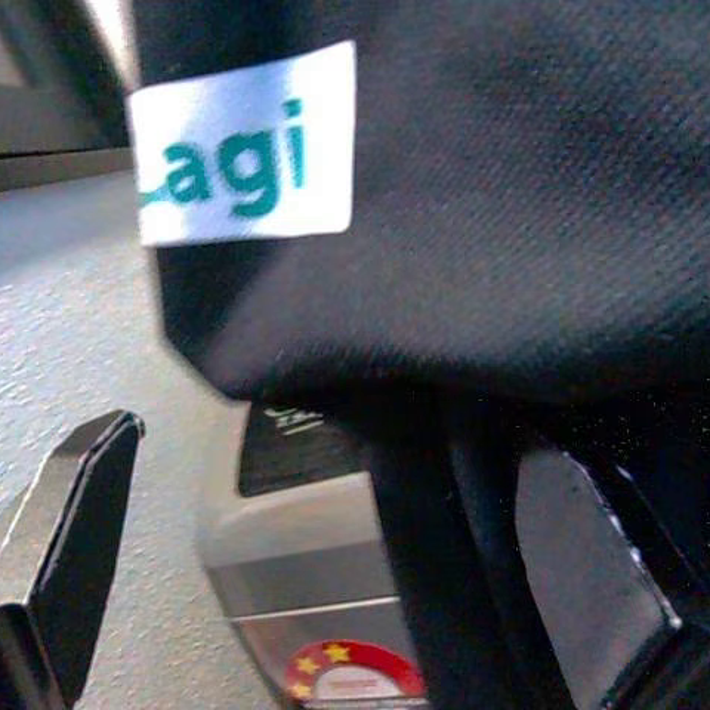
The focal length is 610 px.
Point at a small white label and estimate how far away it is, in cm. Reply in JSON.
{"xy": [243, 151], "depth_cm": 9.3}
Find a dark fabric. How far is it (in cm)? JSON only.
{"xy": [546, 240], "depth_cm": 6.9}
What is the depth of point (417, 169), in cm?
8.2
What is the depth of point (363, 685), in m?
0.380
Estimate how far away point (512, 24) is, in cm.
7.1
